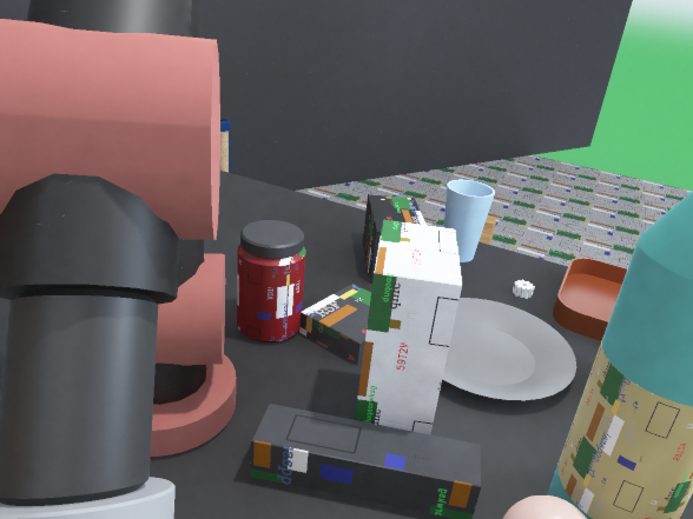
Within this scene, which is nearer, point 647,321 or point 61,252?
point 61,252

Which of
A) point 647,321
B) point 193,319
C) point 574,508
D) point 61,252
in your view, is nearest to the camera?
point 61,252

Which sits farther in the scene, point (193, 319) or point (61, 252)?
point (193, 319)

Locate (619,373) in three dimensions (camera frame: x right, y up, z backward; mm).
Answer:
(173, -72, -356)

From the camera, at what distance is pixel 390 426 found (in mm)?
470

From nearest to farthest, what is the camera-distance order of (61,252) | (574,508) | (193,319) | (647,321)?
(61,252) → (647,321) → (574,508) → (193,319)

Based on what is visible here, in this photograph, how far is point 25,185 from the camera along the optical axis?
0.721 ft

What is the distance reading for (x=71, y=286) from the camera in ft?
0.711

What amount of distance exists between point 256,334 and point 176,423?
0.159 meters

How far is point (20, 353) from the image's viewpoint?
21.6cm

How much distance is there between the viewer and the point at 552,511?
36.5cm

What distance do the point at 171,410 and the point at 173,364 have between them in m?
0.039

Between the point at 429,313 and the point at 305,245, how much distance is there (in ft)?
1.388

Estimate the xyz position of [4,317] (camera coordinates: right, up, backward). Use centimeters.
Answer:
(-34.8, -5.9, -61.1)

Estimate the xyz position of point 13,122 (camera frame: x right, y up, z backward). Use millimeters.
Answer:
(-117, 48, -211)

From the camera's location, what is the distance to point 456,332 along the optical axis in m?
0.650

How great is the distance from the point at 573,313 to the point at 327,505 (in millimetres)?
389

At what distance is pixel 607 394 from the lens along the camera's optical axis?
36.7 cm

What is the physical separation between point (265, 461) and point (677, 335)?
0.300 m

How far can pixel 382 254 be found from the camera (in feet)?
1.422

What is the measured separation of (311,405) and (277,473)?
0.092 metres

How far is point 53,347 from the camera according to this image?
213 millimetres
